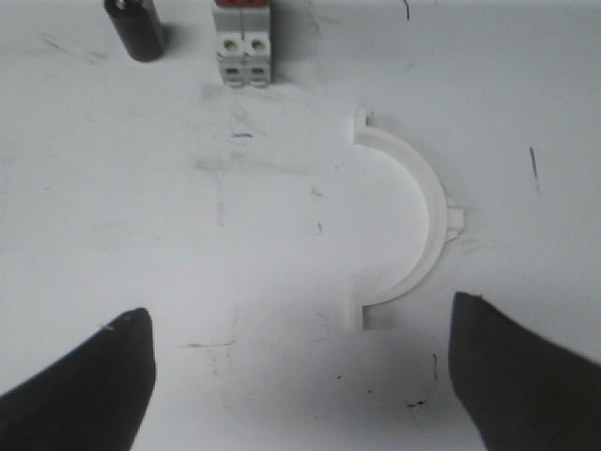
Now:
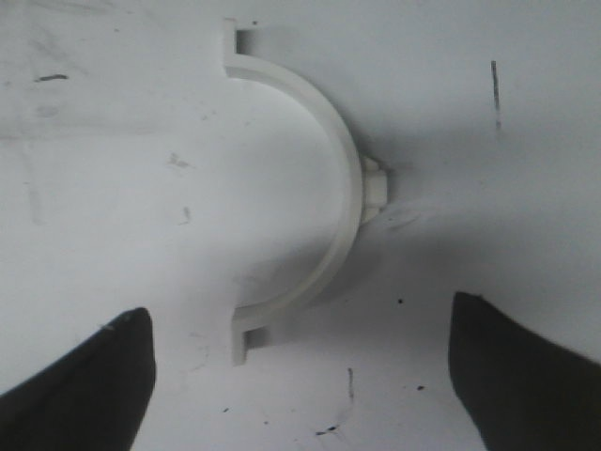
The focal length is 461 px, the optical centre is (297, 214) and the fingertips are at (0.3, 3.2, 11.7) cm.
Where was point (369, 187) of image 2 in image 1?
[451, 216]
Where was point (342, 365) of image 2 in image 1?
[429, 350]
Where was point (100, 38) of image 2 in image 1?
[274, 114]
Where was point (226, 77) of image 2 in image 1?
[352, 143]
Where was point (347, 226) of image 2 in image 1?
[434, 244]
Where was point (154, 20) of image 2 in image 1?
[310, 107]
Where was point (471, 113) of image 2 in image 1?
[518, 178]
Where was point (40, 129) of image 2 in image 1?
[230, 165]
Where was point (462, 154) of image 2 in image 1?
[513, 205]
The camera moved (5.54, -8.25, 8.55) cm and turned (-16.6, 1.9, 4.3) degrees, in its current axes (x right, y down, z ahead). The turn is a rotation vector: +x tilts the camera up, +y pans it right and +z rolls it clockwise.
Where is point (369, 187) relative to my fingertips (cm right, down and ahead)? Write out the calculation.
In image 1: (451, 216)
Lens distortion: small
Corrected for the turn = (451, 216) rotated by (16.6, -1.9, -4.3) degrees = (435, 68)
Shift in y = 68 - 187 = -119 px
Pixels from centre = 68 - 214 = -146 px
Depth = (focal length · move down - pixels from centre · move ahead) / shift = (461 · (-8.25) - (-146) · 8.55) / (-119) = (-3803.25 - (-1248.3)) / (-119) = -2554.95 / (-119) = 21.5 cm
Right of the camera = (x - centre x) · depth / focal length = (369 - 297) · 21.5 / 461 = 3.4 cm
Down from the camera = (y - centre y) · depth / focal length = (187 - 214) · 21.5 / 461 = -1.3 cm
Offset = (right, down, depth) - fingertips = (3.4, -1.3, 21.5) - (0.3, 3.2, 11.7) = (3.1, -4.5, 9.8) cm
Between the fingers? no
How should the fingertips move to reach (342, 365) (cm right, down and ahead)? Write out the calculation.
In image 1: (429, 350)
Lens distortion: small
Corrected for the turn = (429, 350) rotated by (16.6, -1.9, -4.3) degrees = (412, 203)
Shift in y = 203 - 365 = -162 px
Pixels from centre = 203 - 214 = -11 px
Depth = (focal length · move down - pixels from centre · move ahead) / shift = (461 · (-8.25) - (-11) · 8.55) / (-162) = (-3803.25 - (-94.05)) / (-162) = -3709.2 / (-162) = 22.9 cm
Right of the camera = (x - centre x) · depth / focal length = (342 - 297) · 22.9 / 461 = 2.2 cm
Down from the camera = (y - centre y) · depth / focal length = (365 - 214) · 22.9 / 461 = 7.5 cm
Offset = (right, down, depth) - fingertips = (2.2, 7.5, 22.9) - (0.3, 3.2, 11.7) = (1.9, 4.3, 11.2) cm
Between the fingers? no
